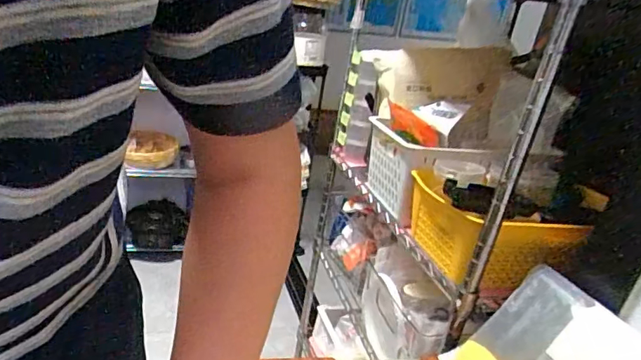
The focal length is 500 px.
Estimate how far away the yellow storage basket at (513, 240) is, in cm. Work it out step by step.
Endpoints: (412, 176), (586, 238)
Physical span ≈ 24.5 cm
Span in the image = √((586 - 412)² + (238 - 176)²) = 185 px
Depth = focal length × physical span / span in the image = 500 × 24.5 / 185 = 66.2 cm
